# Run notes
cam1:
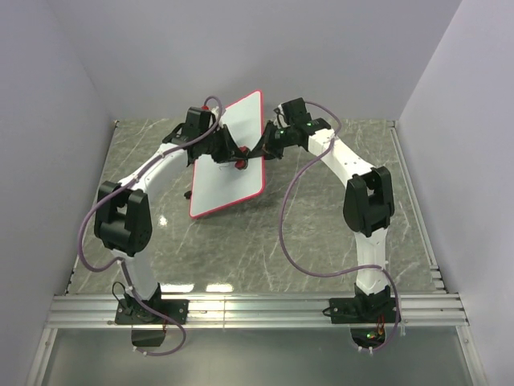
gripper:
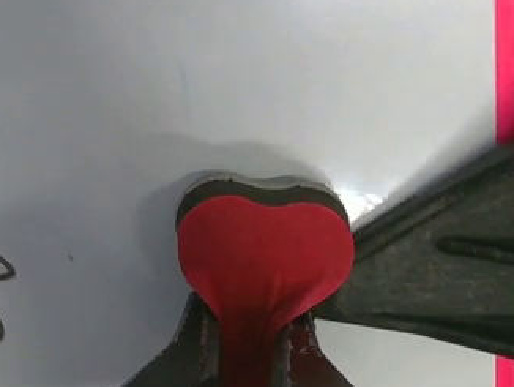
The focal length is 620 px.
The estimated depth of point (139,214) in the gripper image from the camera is 5.3 inches.
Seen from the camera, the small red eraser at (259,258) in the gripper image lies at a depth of 4.8 inches.
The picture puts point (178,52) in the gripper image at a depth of 5.0 inches.
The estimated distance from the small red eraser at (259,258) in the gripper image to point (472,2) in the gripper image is 2.7 inches.
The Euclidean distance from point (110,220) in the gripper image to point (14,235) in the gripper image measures 0.8 inches.
